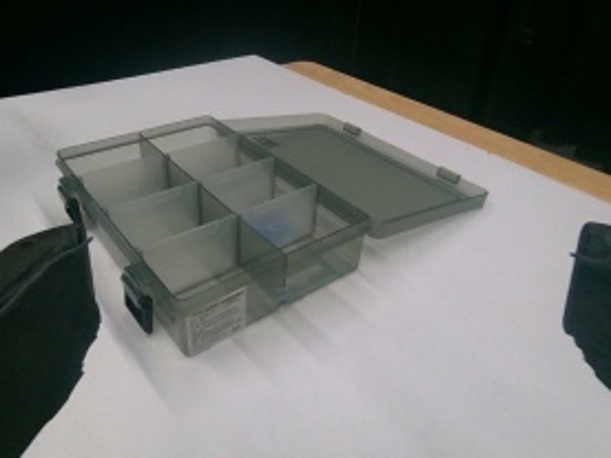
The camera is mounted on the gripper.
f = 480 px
1. If columns are counted from the image's right edge, is the lid located at (408, 191)'s column number minus the white label located at (215, 324)'s positive or negative?
negative
2. Sweeping a ruler's edge top-to-bottom across the picture, which object does it meet first, the white label located at (215, 324) or the lid located at (408, 191)?
the lid
3. Loading items starting from the right side of the image, is the lid located at (408, 191) loaded before or after the white label located at (215, 324)?
before
